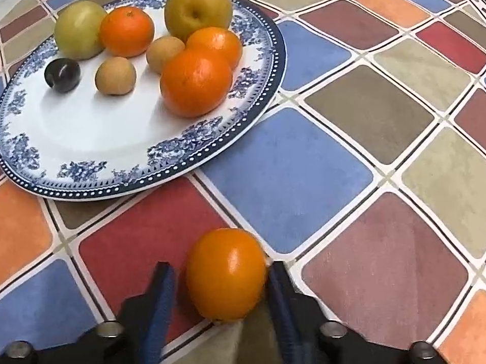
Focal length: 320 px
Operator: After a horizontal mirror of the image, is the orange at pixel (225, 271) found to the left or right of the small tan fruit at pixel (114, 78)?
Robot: Left.
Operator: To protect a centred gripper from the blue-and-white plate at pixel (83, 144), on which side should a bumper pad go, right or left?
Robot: Left.
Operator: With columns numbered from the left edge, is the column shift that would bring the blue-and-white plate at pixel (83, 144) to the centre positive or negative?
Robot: Positive.
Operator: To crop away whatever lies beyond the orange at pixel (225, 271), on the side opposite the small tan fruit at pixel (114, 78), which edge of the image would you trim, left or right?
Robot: Right.
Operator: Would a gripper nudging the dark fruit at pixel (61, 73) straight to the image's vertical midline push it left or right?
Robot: Right.
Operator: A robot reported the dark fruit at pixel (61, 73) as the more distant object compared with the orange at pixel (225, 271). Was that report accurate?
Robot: Yes.
